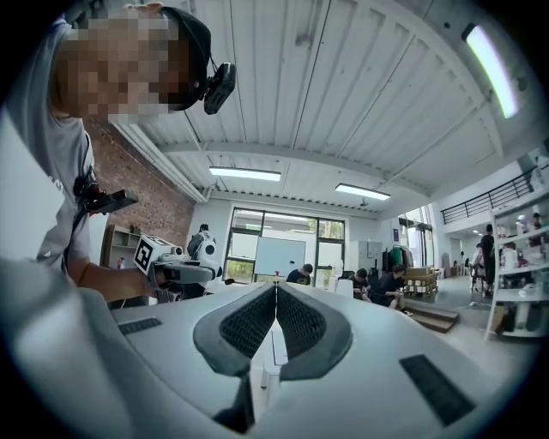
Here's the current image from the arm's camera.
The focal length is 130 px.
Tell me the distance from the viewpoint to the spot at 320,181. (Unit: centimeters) 264
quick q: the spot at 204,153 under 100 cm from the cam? no
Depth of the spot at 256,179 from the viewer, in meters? 2.84
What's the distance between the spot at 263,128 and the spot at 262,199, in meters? 2.18
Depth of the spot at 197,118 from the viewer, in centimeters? 136
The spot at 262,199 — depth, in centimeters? 361
